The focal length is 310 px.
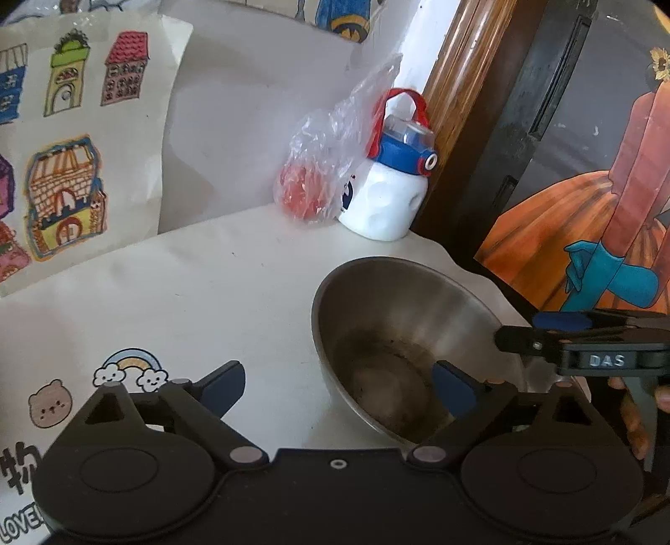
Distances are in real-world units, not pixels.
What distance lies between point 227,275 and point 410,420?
0.663 ft

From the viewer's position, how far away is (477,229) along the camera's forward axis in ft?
2.110

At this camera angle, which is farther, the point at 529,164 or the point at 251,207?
the point at 529,164

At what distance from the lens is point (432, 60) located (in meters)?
0.355

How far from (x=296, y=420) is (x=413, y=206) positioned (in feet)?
0.966

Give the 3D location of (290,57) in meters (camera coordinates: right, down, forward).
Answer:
(-0.053, -0.252, 0.268)

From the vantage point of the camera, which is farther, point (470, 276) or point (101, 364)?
point (470, 276)

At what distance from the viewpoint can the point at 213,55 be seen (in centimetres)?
20.6

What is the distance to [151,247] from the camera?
0.267 m

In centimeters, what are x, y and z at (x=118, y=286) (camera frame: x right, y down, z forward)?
(-19.0, -0.3, 22.1)

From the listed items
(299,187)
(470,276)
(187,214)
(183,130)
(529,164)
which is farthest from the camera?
(529,164)

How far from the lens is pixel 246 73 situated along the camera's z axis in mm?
247

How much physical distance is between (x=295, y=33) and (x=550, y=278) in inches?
25.67

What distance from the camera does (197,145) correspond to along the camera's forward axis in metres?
0.265

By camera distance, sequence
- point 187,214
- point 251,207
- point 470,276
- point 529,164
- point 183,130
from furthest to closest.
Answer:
point 529,164
point 470,276
point 251,207
point 187,214
point 183,130

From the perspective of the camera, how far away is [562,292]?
0.561m

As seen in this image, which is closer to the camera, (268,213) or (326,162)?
(326,162)

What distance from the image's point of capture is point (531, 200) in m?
0.540

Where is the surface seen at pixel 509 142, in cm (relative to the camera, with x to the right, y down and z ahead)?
(34.7, -30.1, 51.9)

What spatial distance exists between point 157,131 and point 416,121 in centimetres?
31.8

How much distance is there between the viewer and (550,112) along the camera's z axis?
437mm

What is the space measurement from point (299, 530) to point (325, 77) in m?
0.417

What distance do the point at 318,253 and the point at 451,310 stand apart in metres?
0.169
